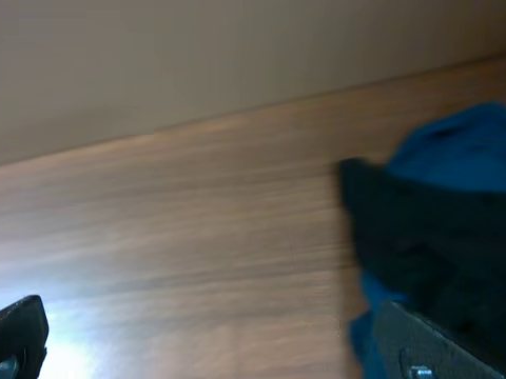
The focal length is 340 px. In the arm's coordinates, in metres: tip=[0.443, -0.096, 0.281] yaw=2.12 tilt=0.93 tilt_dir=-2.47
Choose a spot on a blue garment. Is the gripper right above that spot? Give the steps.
Blue garment: at (485, 138)
Where the gripper would land: (261, 356)
Offset right in the image ≈ 0.247 m
Offset up in the image ≈ 0.204 m
Image right, in the arm's axes = (cos(yaw), sin(yaw)) = (cos(2.12), sin(2.12)) = (-0.522, 0.853)
Image up, in the arm's axes = (-sin(yaw), cos(yaw)) = (-0.853, -0.522)
Move = offset right * image right + offset up * image up = 0.247 * (-0.522, 0.853) + 0.204 * (-0.853, -0.522) = (-0.303, 0.104) m
Target = tip + move = (0.443, -0.096) + (-0.303, 0.104) = (0.140, 0.008) m
Distance to move = sqrt((-0.303)^2 + 0.104^2) = 0.320 m
Lined up (within 0.02 m)? 0.320 >= 0.02, so no
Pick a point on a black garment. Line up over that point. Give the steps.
Black garment: at (443, 242)
Where the gripper would land: (261, 356)
Offset right in the image ≈ 0.176 m
Offset up in the image ≈ 0.094 m
Image right, in the arm's axes = (cos(yaw), sin(yaw)) = (cos(2.12), sin(2.12)) = (-0.522, 0.853)
Image up, in the arm's axes = (-sin(yaw), cos(yaw)) = (-0.853, -0.522)
Move = offset right * image right + offset up * image up = 0.176 * (-0.522, 0.853) + 0.094 * (-0.853, -0.522) = (-0.172, 0.101) m
Target = tip + move = (0.443, -0.096) + (-0.172, 0.101) = (0.271, 0.005) m
Distance to move = sqrt((-0.172)^2 + 0.101^2) = 0.199 m
Already lined up (within 0.02 m)? 0.199 >= 0.02, so no
